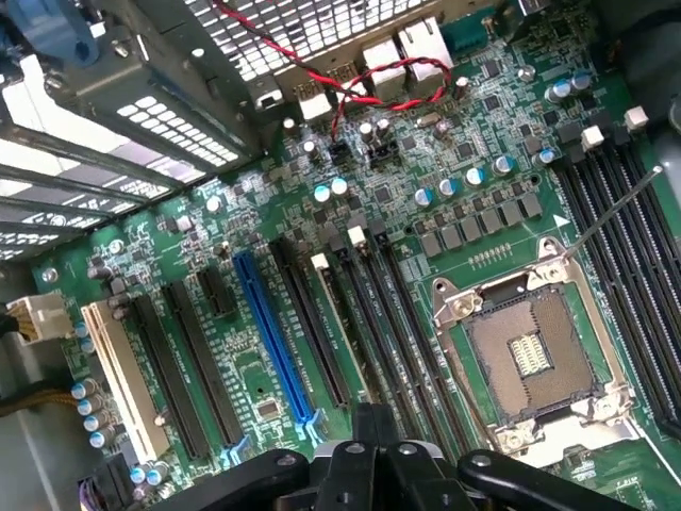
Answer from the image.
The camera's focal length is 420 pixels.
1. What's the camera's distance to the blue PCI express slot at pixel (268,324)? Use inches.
8.2 inches
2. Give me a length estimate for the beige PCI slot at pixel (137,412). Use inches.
3.3 inches
